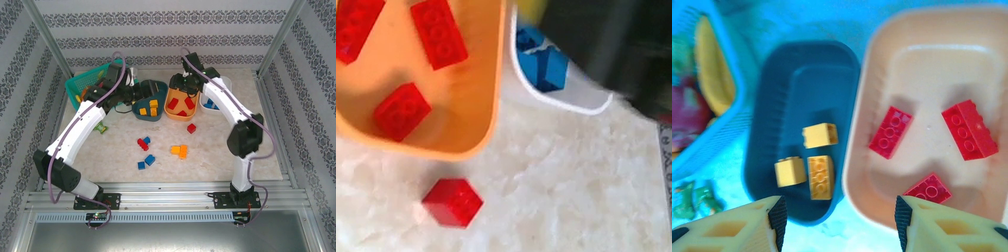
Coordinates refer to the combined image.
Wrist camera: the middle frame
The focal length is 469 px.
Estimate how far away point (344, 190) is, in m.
0.385
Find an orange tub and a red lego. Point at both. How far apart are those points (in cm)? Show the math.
Orange tub: at (490, 29), depth ≈ 43.7 cm
Red lego: at (451, 200), depth ≈ 40.3 cm
Gap across the image ≈ 15.7 cm
Depth gap = 43.7 − 40.3 = 3.4 cm
Straight-line distance = √(gap across the image² + depth gap²) = √(15.7² + 3.4²) = 16.1 cm
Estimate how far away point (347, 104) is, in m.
0.393
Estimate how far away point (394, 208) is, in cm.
41.1
